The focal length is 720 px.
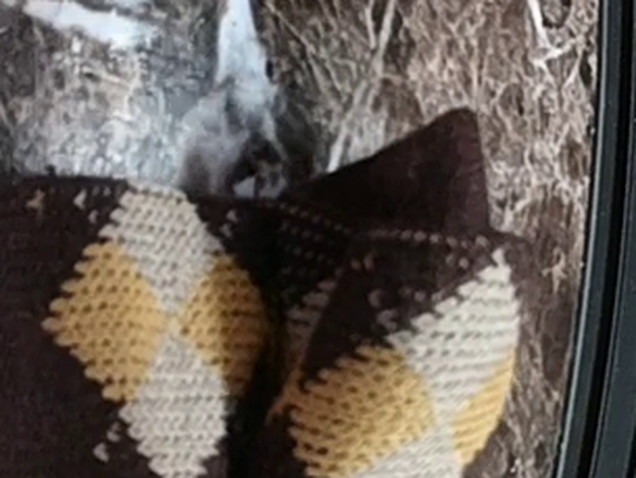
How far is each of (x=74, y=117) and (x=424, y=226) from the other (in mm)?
43

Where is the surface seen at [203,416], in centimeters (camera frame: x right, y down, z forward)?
(-1.2, 1.8, 7.2)

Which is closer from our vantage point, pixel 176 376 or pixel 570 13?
pixel 176 376

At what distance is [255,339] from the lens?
0.263 feet

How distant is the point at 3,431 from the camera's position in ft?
0.209

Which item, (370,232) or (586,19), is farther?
(586,19)

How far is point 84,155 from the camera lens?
0.083 m

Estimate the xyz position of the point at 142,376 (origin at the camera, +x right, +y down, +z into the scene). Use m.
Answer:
(-0.017, 0.014, 0.069)

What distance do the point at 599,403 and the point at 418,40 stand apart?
0.103 metres

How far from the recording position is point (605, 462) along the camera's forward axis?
169mm

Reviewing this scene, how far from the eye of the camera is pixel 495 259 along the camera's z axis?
0.074 m

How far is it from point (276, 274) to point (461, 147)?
0.026 metres

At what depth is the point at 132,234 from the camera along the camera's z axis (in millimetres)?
71

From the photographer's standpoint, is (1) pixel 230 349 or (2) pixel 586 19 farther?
(2) pixel 586 19

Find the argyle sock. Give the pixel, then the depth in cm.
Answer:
[209,428], 7.2 cm

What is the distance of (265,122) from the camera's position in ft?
0.325

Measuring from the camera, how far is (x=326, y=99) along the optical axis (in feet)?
0.347

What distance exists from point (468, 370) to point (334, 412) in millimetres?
14
